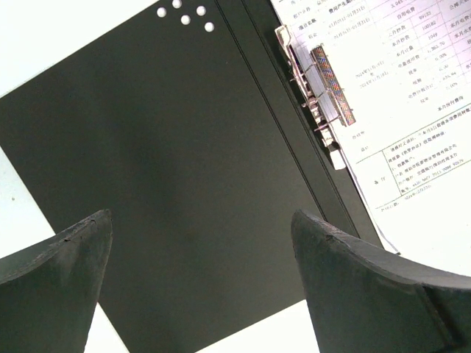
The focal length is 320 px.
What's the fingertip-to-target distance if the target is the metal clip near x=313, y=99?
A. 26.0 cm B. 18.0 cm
B. 18.0 cm
